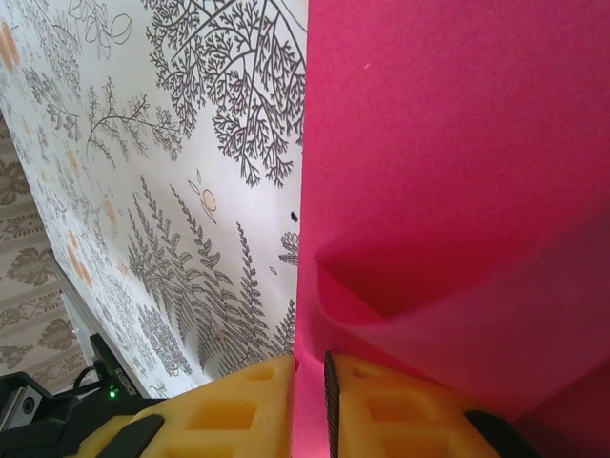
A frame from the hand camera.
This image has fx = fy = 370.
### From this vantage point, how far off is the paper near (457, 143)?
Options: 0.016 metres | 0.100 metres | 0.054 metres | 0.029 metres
0.054 metres

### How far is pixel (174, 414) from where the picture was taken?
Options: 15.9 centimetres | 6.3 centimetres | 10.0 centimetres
6.3 centimetres

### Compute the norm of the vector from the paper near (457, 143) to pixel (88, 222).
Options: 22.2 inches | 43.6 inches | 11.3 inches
11.3 inches

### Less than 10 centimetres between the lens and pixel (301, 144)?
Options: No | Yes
Yes

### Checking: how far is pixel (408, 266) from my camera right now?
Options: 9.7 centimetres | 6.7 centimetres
6.7 centimetres

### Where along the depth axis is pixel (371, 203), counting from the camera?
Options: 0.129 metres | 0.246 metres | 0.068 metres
0.068 metres

